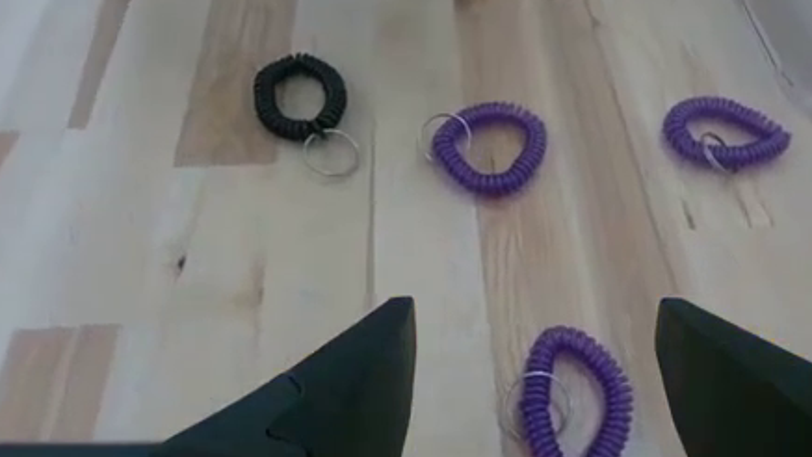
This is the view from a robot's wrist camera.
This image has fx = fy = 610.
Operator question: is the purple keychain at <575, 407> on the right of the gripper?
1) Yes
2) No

1) Yes

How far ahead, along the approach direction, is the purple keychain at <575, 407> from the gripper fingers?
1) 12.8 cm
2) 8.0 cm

2) 8.0 cm

